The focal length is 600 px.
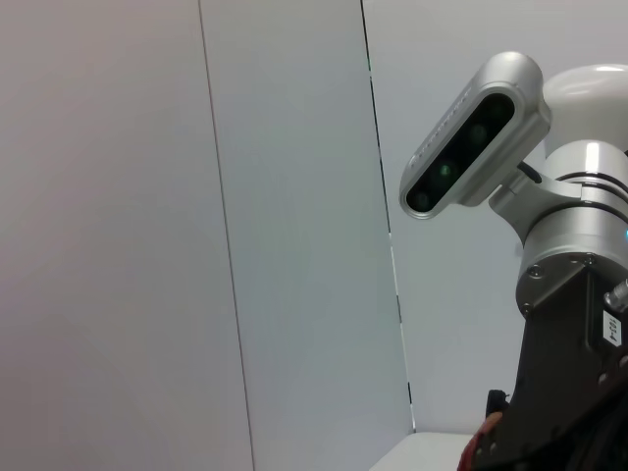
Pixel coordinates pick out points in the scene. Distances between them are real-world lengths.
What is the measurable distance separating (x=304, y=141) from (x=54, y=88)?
368 millimetres

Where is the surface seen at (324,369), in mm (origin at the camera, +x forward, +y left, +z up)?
(798, -22, -176)

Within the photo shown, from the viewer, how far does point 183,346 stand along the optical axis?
60.0cm

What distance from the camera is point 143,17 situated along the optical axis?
595mm

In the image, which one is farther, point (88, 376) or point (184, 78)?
point (184, 78)

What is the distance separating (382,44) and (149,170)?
0.505m

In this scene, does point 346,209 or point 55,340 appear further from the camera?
point 346,209

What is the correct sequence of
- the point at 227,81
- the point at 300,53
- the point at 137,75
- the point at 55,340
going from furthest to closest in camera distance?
the point at 300,53 → the point at 227,81 → the point at 137,75 → the point at 55,340

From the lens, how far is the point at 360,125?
3.080ft

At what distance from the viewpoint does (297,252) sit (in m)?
0.774

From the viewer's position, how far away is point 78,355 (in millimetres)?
502

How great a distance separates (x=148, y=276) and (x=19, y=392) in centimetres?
15.4

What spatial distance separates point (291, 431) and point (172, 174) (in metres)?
0.346

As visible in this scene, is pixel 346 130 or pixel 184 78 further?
pixel 346 130

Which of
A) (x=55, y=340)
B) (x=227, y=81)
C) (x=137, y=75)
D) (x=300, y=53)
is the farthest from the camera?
(x=300, y=53)

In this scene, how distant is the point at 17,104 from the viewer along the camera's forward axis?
1.563ft

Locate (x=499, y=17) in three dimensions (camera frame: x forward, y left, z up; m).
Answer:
(0.849, -0.270, 0.311)

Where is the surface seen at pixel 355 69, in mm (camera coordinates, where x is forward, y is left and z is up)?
(943, -76, 266)

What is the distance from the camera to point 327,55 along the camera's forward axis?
0.877 metres

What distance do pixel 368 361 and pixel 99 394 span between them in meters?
0.468

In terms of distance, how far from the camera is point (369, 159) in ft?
3.128

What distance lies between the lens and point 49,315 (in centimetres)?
48.3

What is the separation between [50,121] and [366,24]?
0.602 meters
